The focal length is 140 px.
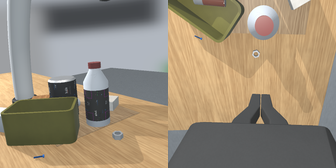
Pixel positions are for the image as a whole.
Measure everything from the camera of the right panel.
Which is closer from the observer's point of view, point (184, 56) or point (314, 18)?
point (314, 18)

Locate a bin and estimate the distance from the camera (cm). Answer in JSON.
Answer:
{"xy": [208, 16], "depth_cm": 34.9}

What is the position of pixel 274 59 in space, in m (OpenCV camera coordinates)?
(0.066, -0.070, 0.397)

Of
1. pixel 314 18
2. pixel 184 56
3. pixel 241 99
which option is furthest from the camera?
pixel 241 99

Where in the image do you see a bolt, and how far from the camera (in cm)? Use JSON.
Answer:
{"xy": [198, 37], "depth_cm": 37.4}

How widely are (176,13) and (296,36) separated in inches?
11.16

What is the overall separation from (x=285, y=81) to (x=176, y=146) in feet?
6.340

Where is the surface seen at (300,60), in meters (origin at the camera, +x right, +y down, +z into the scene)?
(0.143, -0.069, 0.393)

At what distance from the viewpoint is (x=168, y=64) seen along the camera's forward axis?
420 mm

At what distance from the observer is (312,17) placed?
339 millimetres

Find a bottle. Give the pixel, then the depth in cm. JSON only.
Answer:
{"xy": [263, 22], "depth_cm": 21.4}

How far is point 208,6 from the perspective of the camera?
1.108 ft

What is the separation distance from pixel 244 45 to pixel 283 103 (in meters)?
0.232

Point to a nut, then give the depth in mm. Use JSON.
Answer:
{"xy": [254, 55], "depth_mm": 385}

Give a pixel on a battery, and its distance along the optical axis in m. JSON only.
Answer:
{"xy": [211, 2], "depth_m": 0.317}

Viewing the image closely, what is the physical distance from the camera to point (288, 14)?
1.111ft

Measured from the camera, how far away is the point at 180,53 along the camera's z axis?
15.83 inches

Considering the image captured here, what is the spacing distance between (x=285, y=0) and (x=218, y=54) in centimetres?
22.3

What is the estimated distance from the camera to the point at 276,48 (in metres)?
0.381

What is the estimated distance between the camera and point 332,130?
62.48 inches

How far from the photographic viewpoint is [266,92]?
1.479ft

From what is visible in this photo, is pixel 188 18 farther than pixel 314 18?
No
